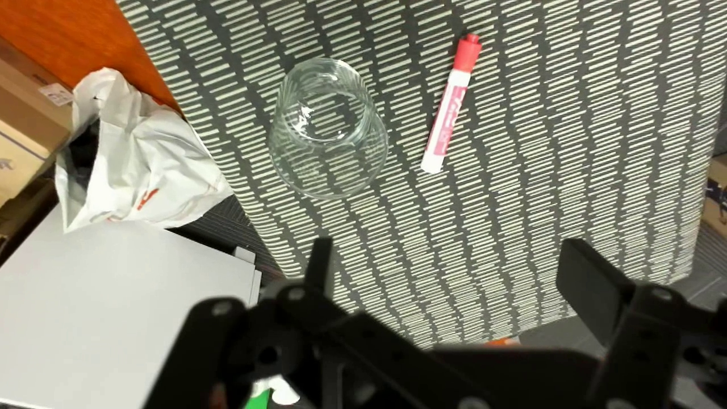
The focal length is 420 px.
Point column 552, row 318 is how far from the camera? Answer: 552 millimetres
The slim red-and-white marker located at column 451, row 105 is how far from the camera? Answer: 350 millimetres
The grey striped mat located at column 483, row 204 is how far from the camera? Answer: 432 millimetres
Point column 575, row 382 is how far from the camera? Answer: 85 millimetres
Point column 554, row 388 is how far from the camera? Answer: 84 millimetres
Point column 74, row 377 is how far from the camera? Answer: 700 millimetres
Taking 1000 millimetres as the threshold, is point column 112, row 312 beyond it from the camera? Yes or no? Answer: No
